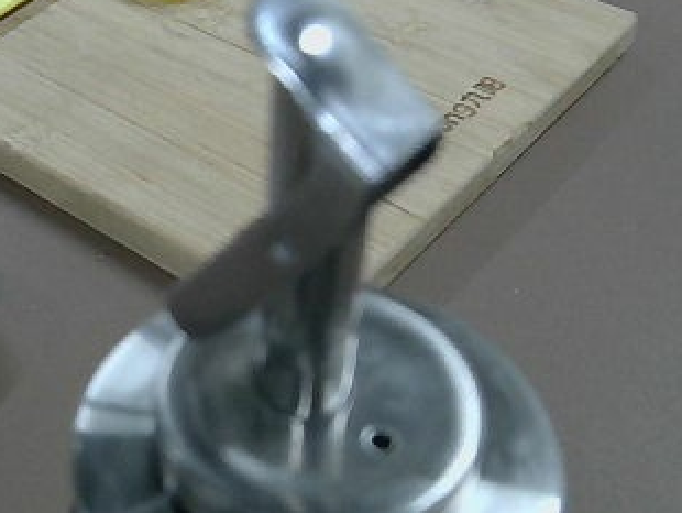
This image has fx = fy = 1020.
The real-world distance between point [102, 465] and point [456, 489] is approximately 3.5 cm.
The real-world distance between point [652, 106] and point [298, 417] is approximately 38.4 cm.
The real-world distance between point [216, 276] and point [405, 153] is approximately 2.4 cm.
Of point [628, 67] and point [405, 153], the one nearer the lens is point [405, 153].
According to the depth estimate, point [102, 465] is 10.1 cm from the camera.
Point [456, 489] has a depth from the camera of 9.6 cm.
